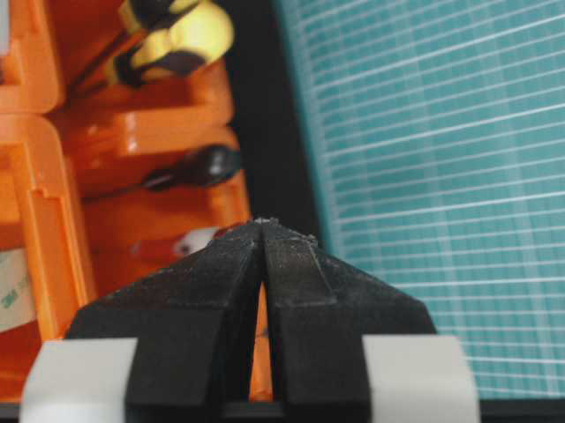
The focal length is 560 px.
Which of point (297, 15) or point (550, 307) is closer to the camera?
point (550, 307)

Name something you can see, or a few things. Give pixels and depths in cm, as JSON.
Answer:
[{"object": "slim red screwdriver", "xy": [190, 241], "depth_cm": 26.5}, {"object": "bright orange plastic container rack", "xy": [44, 202], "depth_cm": 19.3}]

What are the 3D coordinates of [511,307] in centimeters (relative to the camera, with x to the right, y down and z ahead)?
(14.9, 6.2, 34.9)

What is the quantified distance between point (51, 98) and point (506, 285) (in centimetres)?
28.4

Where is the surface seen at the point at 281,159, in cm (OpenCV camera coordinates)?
(0.7, -3.8, 43.9)

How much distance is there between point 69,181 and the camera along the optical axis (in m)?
0.208

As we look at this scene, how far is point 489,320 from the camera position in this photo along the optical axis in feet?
1.174

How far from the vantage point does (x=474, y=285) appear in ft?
1.185

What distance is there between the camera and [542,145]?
0.330m

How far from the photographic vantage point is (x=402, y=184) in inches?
15.09

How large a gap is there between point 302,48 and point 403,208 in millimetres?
142

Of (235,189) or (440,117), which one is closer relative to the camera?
(235,189)

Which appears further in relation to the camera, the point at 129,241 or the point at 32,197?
the point at 129,241

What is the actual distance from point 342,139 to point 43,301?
0.869 ft

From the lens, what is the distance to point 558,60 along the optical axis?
322mm

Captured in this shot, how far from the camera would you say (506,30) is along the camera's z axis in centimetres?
33.6

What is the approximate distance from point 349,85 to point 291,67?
0.052 m

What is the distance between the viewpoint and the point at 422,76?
36.8cm
